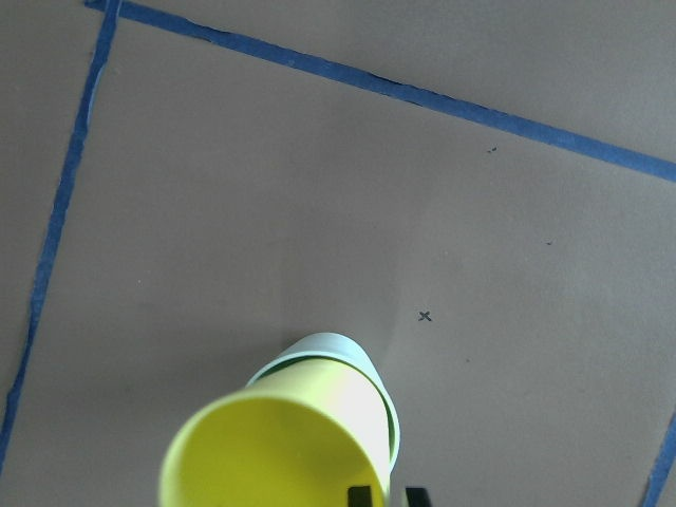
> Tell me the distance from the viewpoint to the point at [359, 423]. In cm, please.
Estimated at 18.9 cm.
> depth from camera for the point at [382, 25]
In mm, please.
Around 285 mm.
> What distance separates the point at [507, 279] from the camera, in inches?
Around 11.5 in.
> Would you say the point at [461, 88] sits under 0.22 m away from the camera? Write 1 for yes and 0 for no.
0
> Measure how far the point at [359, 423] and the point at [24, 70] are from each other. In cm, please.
That's roughly 29.1 cm.
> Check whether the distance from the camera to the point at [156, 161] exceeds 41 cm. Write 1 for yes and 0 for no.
0
